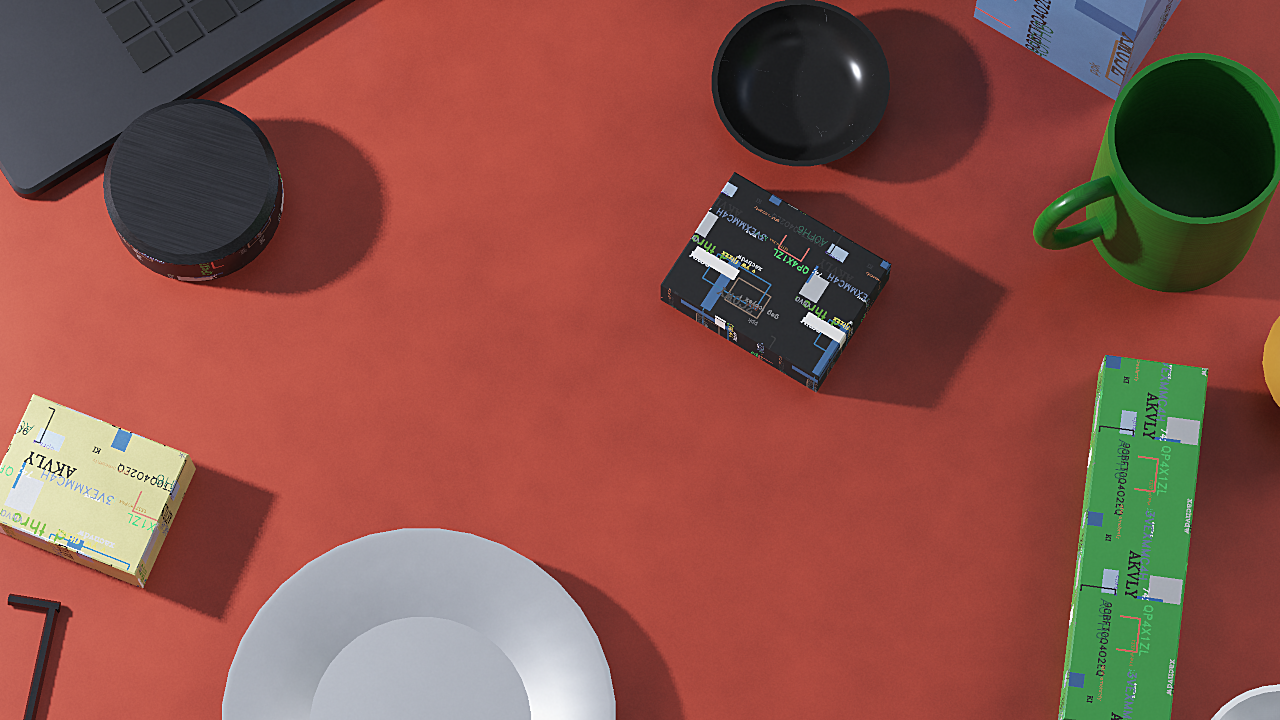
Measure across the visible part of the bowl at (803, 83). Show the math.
Real span ≈ 8.7 cm
Endpoints: (712, 83), (889, 83)
Span in the image = 889 - 712 = 177 px
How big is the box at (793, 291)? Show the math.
Real span ≈ 9.1 cm
Endpoints: (694, 233), (856, 329)
Span in the image = sqrt((856 - 694)^2 + (329 - 233)^2) = 188 px
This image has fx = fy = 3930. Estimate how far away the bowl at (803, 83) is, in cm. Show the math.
Distance from the camera = focal length * real span / span in the image = 3930 * 8.7 / 177 = 193.2 cm
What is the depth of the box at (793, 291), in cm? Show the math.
Distance from the camera = focal length * real span / span in the image = 3930 * 9.1 / 188 = 190.2 cm
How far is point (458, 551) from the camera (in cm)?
186.6
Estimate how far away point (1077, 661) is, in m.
1.830
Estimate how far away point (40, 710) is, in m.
1.863
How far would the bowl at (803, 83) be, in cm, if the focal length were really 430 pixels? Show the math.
Distance from the camera = focal length * real span / span in the image = 430 * 8.7 / 177 = 21.1 cm
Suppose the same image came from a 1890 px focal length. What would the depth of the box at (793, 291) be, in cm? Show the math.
Distance from the camera = focal length * real span / span in the image = 1890 * 9.1 / 188 = 91.5 cm
